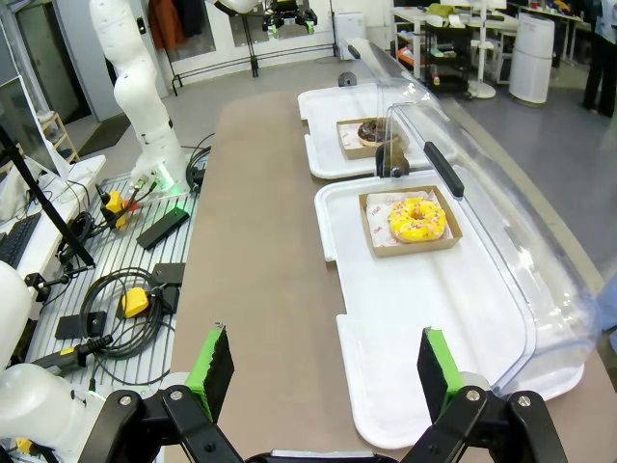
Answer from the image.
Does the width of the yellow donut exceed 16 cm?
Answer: no
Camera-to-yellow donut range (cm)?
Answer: 54.1 cm
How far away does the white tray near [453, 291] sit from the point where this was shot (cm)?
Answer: 46.3 cm
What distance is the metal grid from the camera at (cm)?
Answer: 85.9 cm
